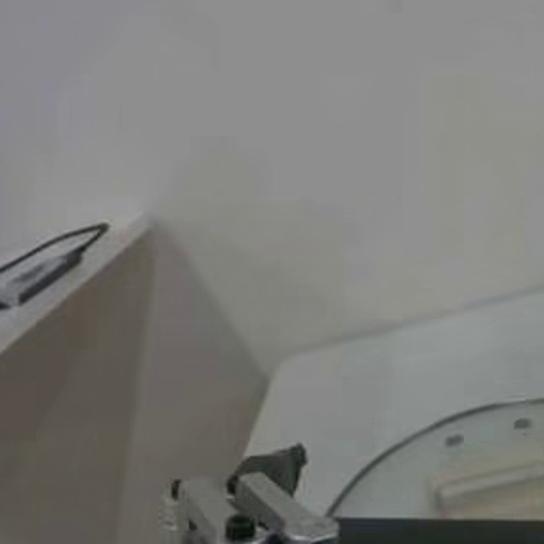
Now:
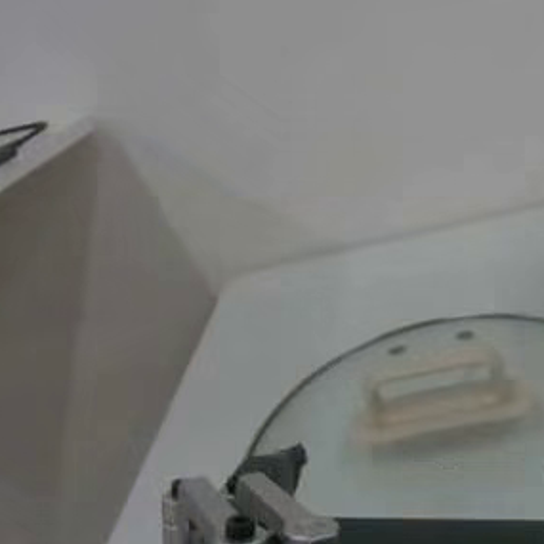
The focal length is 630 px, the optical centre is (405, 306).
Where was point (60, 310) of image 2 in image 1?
[117, 397]
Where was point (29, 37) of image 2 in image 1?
[92, 144]
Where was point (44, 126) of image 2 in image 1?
[106, 228]
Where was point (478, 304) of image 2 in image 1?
[532, 387]
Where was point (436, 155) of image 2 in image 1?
[480, 234]
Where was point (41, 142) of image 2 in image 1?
[103, 245]
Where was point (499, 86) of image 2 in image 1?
[540, 165]
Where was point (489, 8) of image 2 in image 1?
[527, 92]
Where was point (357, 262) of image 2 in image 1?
[407, 343]
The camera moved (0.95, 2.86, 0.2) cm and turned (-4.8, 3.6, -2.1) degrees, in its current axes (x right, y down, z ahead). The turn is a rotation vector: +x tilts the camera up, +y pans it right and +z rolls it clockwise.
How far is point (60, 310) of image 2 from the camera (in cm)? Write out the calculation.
Match in image 1: (117, 397)
Lens distortion: small
Corrected for the turn = (117, 397) rotated by (4.8, -3.6, 2.1) degrees = (68, 334)
Shift in y = 334 − 310 = 24 px
Pixels from centre = 334 − 306 = 28 px
Depth = (focal length × move down − pixels from centre × move ahead) ÷ shift = (630 × 2.86 − 28 × 0.2) ÷ 24 = (1801.8 − 5.6) ÷ 24 = 1796.2 ÷ 24 = 74.8 cm
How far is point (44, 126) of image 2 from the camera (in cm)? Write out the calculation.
Match in image 1: (106, 228)
Lens distortion: small
Corrected for the turn = (106, 228) rotated by (4.8, -3.6, 2.1) degrees = (55, 158)
Shift in y = 158 − 126 = 32 px
Pixels from centre = 158 − 306 = -148 px
Depth = (focal length × move down − pixels from centre × move ahead) ÷ shift = (630 × 2.86 − (-148) × 0.2) ÷ 32 = (1801.8 − (-29.6)) ÷ 32 = 1831.4 ÷ 32 = 57.2 cm
